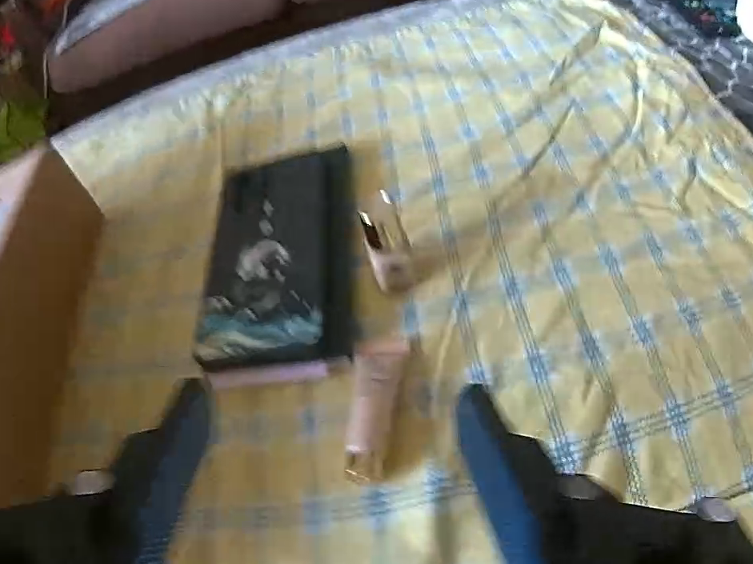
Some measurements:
(1) I'd like to know the width of the black book at x=279, y=278.
Solution: 3.4 in
(2) Please compute the straight-line distance between the yellow checked cloth at x=653, y=310 and the black book at x=279, y=278.
Solution: 7.9 in
(3) The black book at x=279, y=278 or the yellow checked cloth at x=653, y=310: which one is nearer the camera?
Solution: The yellow checked cloth
